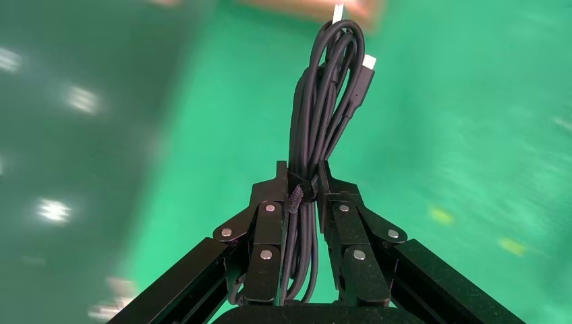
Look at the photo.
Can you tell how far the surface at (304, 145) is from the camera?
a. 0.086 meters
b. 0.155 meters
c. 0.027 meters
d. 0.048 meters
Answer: b. 0.155 meters
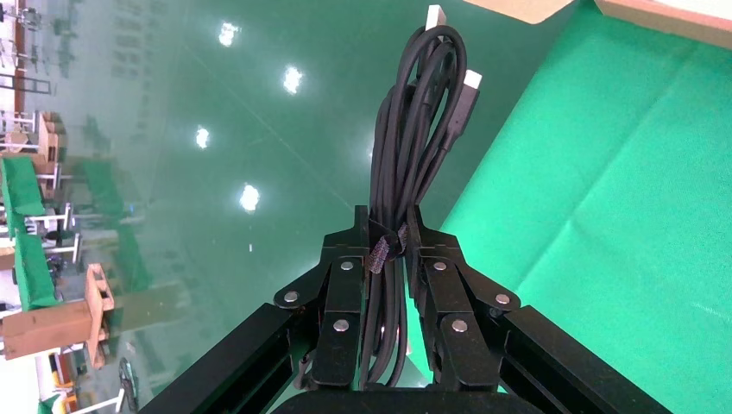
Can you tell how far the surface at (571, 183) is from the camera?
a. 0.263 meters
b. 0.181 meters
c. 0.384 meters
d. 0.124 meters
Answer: c. 0.384 meters
